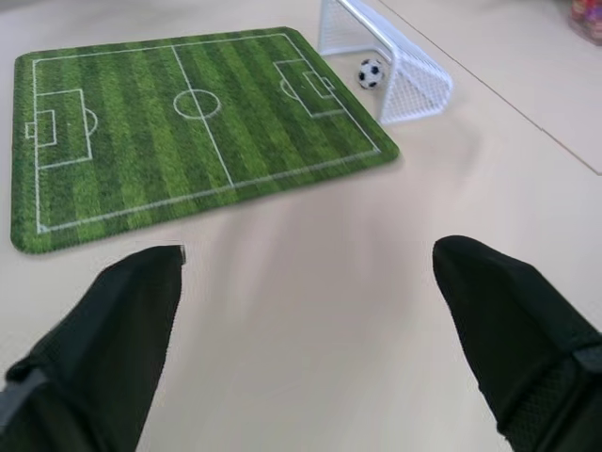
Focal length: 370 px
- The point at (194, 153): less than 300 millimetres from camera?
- Yes.
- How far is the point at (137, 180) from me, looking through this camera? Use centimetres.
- It's roughly 22.1 centimetres from the lens.
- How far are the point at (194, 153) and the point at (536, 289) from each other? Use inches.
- Around 8.3 inches.
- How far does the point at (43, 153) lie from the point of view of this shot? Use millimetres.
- Somewhere near 228 millimetres.
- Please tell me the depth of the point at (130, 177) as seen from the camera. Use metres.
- Maybe 0.222 metres.
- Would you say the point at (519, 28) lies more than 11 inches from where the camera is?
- Yes.
